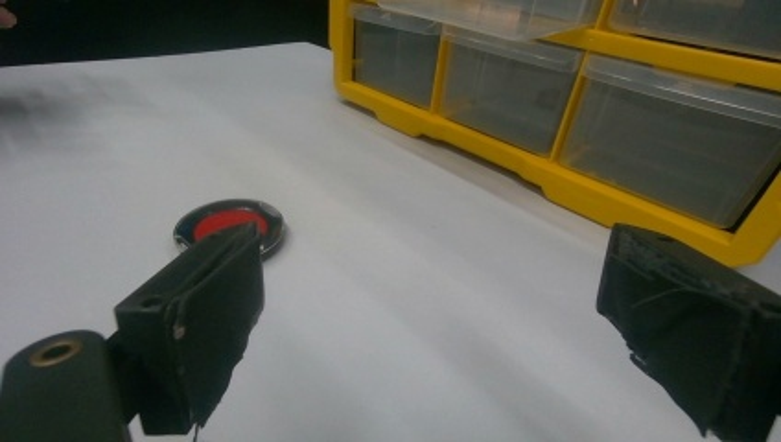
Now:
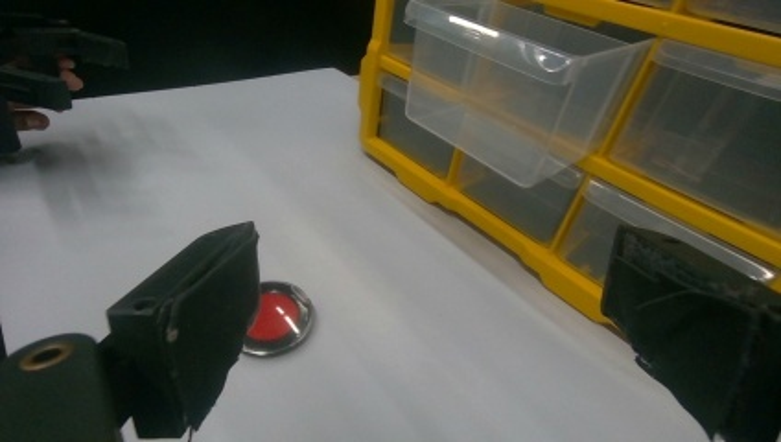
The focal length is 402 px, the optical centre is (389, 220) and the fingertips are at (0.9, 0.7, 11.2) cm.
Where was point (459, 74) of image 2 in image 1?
out of view
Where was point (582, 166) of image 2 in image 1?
[579, 45]
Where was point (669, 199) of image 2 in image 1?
[685, 53]
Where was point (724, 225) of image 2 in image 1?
[755, 66]
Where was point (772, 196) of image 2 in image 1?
out of view
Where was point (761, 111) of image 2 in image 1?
out of view
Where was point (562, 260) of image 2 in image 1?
[565, 166]
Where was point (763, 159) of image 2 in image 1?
out of view
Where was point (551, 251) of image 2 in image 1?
[552, 159]
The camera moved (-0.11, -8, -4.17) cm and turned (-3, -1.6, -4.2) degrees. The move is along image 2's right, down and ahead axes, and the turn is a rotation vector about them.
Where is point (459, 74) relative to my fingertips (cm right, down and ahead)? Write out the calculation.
Match in image 1: out of view, so can't triangulate
Depth by eye ~ 25.1 cm
Right of the camera = (x - centre x) * depth / focal length = (459 - 389) * 25.1 / 402 = 4.4 cm
Down from the camera = (y - centre y) * depth / focal length = (74 - 220) * 25.1 / 402 = -9.1 cm
Offset = (right, down, depth) - fingertips = (4.4, -9.1, 25.1) - (0.9, 0.7, 11.2) = (3.5, -9.8, 13.9) cm
Between the fingers? no
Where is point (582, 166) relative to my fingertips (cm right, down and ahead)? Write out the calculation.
Match in image 1: (579, 45)
Lens distortion: small
Corrected for the turn = (579, 45) rotated by (3, 1.6, 4.2) degrees = (611, 32)
Disparity in y = 32 - 166 = -134 px
Pixels from centre = 32 - 220 = -188 px
Depth = (focal length * move down - pixels from centre * move ahead) / disparity = (402 * (-8) - (-188) * (-4.17)) / (-134) = (-3216 - 783.96) / (-134) = -3999.96 / (-134) = 29.9 cm
Right of the camera = (x - centre x) * depth / focal length = (582 - 389) * 29.9 / 402 = 14.4 cm
Down from the camera = (y - centre y) * depth / focal length = (166 - 220) * 29.9 / 402 = -4.0 cm
Offset = (right, down, depth) - fingertips = (14.4, -4.0, 29.9) - (0.9, 0.7, 11.2) = (13.5, -4.7, 18.7) cm
Between the fingers? no
